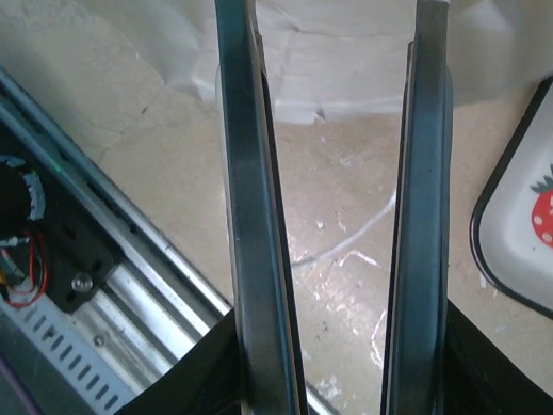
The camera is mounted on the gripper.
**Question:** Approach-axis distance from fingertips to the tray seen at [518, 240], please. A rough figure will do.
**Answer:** 146 mm

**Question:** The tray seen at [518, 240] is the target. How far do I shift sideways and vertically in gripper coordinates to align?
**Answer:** 112 mm right, 87 mm down

